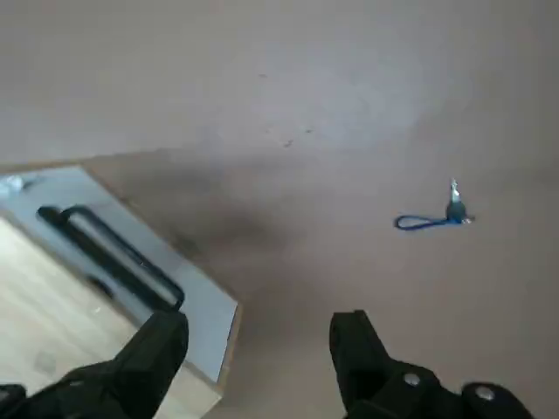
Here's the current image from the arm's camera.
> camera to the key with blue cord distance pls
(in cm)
52.2
